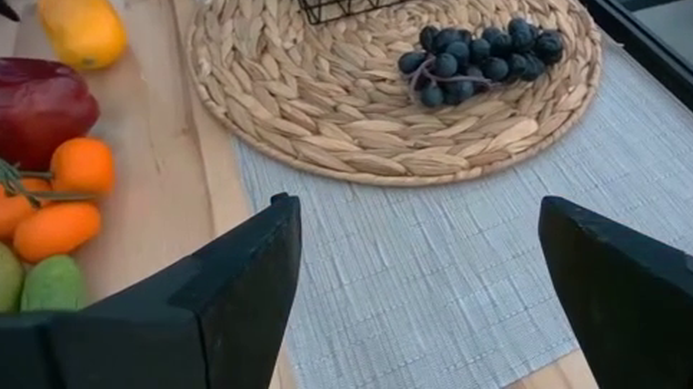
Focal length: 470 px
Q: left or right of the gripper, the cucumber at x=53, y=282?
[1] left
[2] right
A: [1] left
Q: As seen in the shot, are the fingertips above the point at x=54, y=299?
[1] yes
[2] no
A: [1] yes
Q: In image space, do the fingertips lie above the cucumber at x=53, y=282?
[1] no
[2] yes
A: [2] yes
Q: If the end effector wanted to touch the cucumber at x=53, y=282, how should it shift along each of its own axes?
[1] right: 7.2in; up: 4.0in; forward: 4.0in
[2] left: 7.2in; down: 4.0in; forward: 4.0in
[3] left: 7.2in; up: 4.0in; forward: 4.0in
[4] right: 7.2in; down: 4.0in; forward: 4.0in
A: [2] left: 7.2in; down: 4.0in; forward: 4.0in
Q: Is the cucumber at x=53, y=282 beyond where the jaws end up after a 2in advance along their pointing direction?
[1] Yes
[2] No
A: [1] Yes
